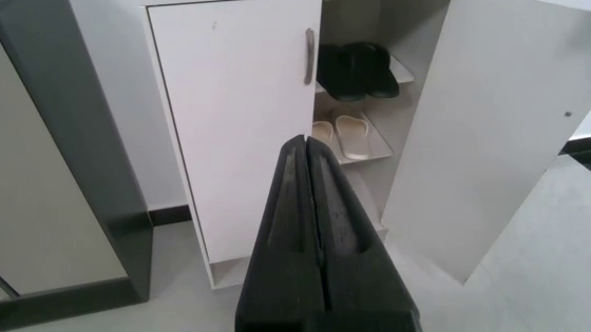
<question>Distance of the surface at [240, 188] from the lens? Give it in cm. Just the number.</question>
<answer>68.6</answer>
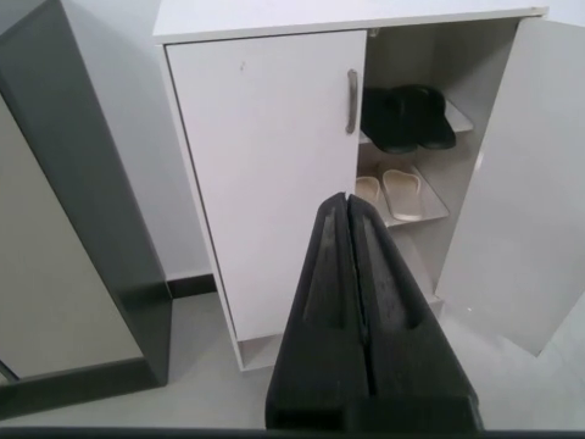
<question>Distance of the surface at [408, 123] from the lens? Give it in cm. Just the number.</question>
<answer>64.5</answer>
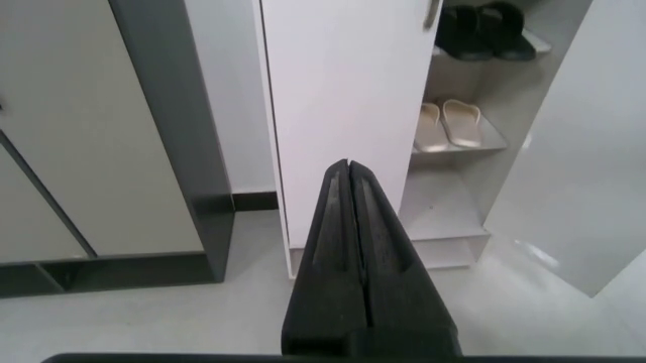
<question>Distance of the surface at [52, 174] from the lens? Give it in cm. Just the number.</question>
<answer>55.7</answer>
